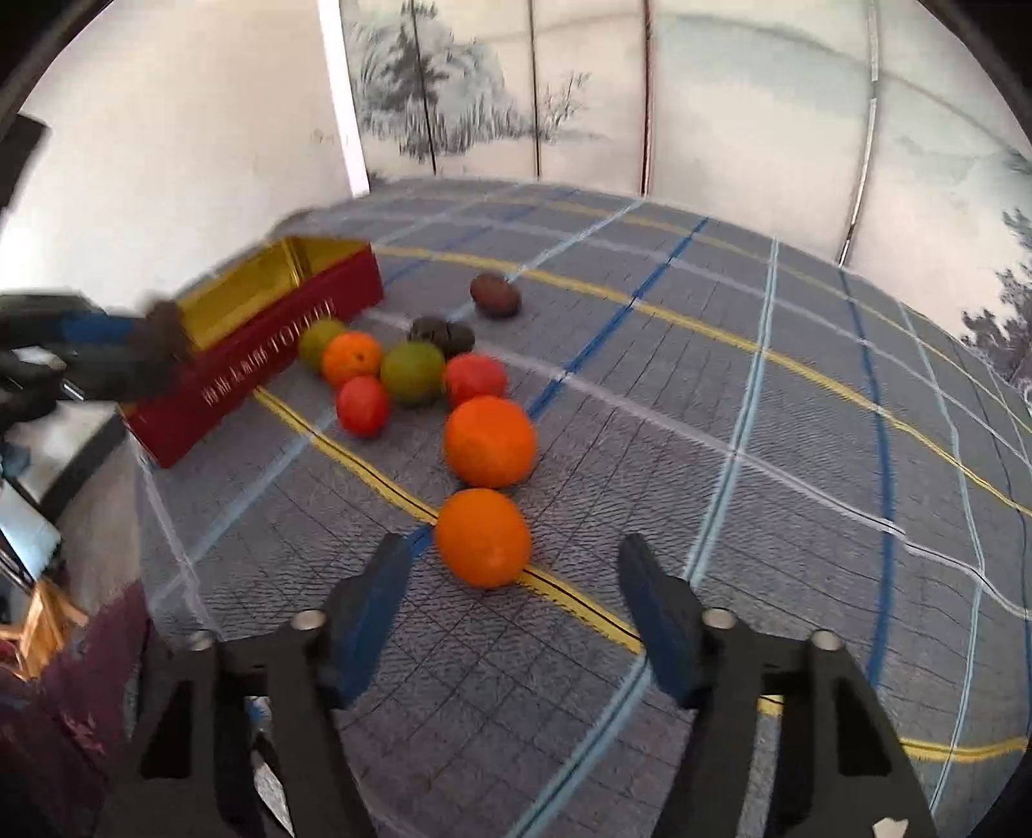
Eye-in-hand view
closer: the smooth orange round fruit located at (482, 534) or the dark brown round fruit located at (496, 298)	The smooth orange round fruit
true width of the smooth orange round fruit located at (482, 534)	3 cm
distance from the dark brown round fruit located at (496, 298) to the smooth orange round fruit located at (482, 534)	18 cm
